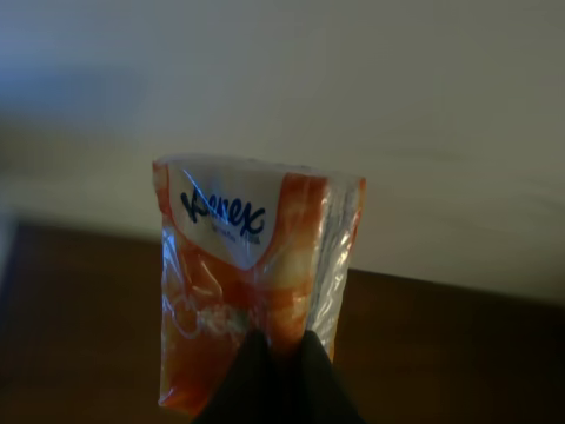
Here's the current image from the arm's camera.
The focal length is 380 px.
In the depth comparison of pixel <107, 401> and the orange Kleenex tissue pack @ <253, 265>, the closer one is the orange Kleenex tissue pack @ <253, 265>.
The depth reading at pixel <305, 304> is 8.8 centimeters.
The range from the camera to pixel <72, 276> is 27.9 centimeters.
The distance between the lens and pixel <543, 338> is 56.4 centimeters.
